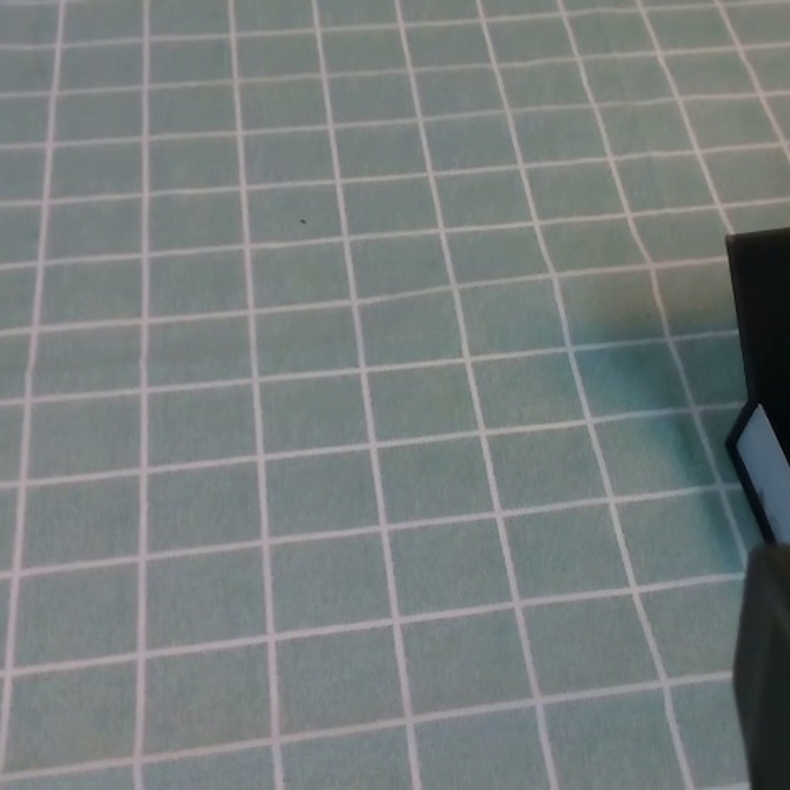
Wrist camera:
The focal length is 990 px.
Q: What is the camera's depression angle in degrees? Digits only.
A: 57
